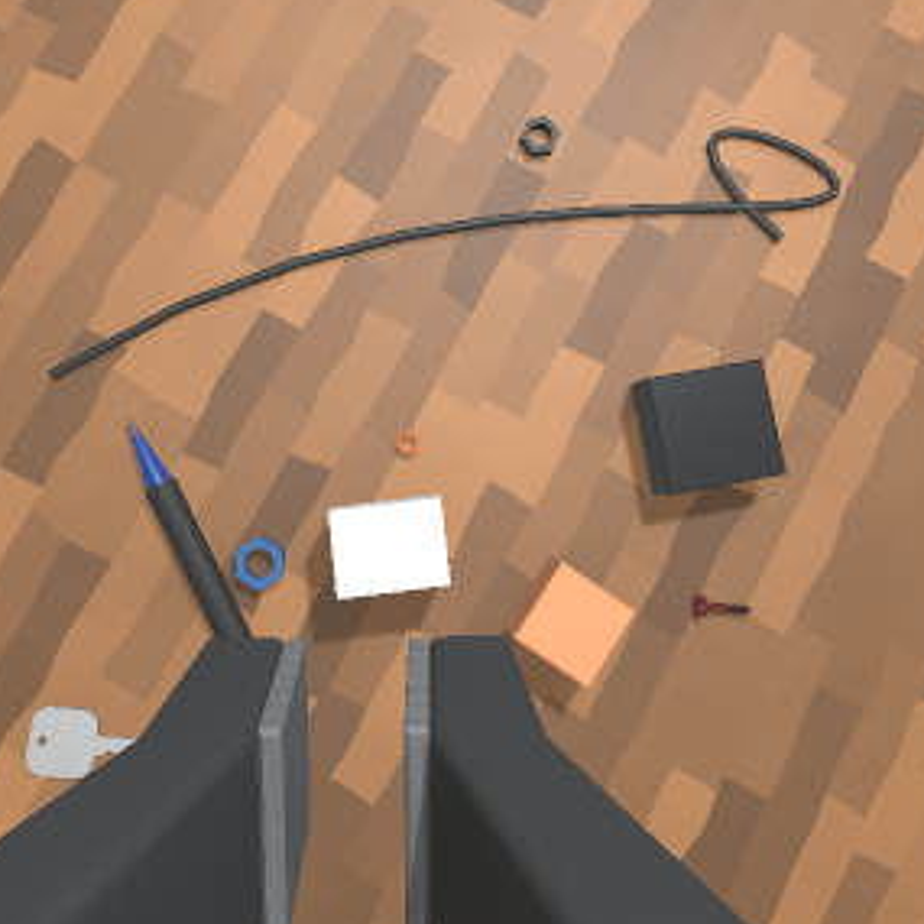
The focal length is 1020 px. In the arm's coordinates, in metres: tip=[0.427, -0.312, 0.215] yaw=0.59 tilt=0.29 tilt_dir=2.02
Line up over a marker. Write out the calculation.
Marker: pixel (189, 543)
Going straight down, the gripper lands at: (381, 540)
Offset right in the image ≈ -0.080 m
Offset up in the image ≈ -0.003 m
Image right, in the arm's axes = (cos(yaw), sin(yaw)) = (cos(0.59), sin(0.59)) = (0.831, 0.556)
Image up, in the arm's axes = (-sin(yaw), cos(yaw)) = (-0.556, 0.831)
Move = offset right · image right + offset up · image up = -0.080 · (0.831, 0.556) + (-0.003) · (-0.556, 0.831) = (-0.065, -0.047) m
New position = tip + move = (0.427, -0.312) + (-0.065, -0.047) = (0.362, -0.359) m
Distance to move = √((-0.065)² + (-0.047)²) = 0.080 m
Lined up already (within 0.02 m)? 0.080 ≥ 0.02, so no
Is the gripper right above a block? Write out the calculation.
Block: pixel (387, 546)
Going straight down, the gripper lands at: (381, 540)
Offset right in the image ≈ 0.002 m
Offset up in the image ≈ -0.002 m
Image right, in the arm's axes = (cos(yaw), sin(yaw)) = (cos(0.59), sin(0.59)) = (0.831, 0.556)
Image up, in the arm's axes = (-sin(yaw), cos(yaw)) = (-0.556, 0.831)
Move = offset right · image right + offset up · image up = 0.002 · (0.831, 0.556) + (-0.002) · (-0.556, 0.831) = (0.003, -0.001) m
New position = tip + move = (0.427, -0.312) + (0.003, -0.001) = (0.430, -0.313) m
Distance to move = √(0.003² + (-0.001)²) = 0.003 m
Lined up (within 0.02 m)? 0.003 < 0.02, so yes
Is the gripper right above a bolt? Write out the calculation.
Bolt: pixel (718, 607)
Going straight down, the gripper lands at: (381, 540)
Offset right in the image ≈ 0.146 m
Offset up in the image ≈ -0.033 m
Image right, in the arm's axes = (cos(yaw), sin(yaw)) = (cos(0.59), sin(0.59)) = (0.831, 0.556)
Image up, in the arm's axes = (-sin(yaw), cos(yaw)) = (-0.556, 0.831)
Move = offset right · image right + offset up · image up = 0.146 · (0.831, 0.556) + (-0.033) · (-0.556, 0.831) = (0.140, 0.054) m
New position = tip + move = (0.427, -0.312) + (0.140, 0.054) = (0.567, -0.258) m
Distance to move = √(0.140² + 0.054²) = 0.150 m
Lined up (within 0.02 m)? 0.150 ≥ 0.02, so no
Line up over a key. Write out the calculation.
Key: pixel (69, 744)
Going straight down, the gripper lands at: (381, 540)
Offset right in the image ≈ -0.129 m
Offset up in the image ≈ -0.085 m
Image right, in the arm's axes = (cos(yaw), sin(yaw)) = (cos(0.59), sin(0.59)) = (0.831, 0.556)
Image up, in the arm's axes = (-sin(yaw), cos(yaw)) = (-0.556, 0.831)
Move = offset right · image right + offset up · image up = -0.129 · (0.831, 0.556) + (-0.085) · (-0.556, 0.831) = (-0.060, -0.142) m
New position = tip + move = (0.427, -0.312) + (-0.060, -0.142) = (0.367, -0.454) m
Distance to move = √((-0.060)² + (-0.142)²) = 0.154 m
Lined up already (within 0.02 m)? 0.154 ≥ 0.02, so no
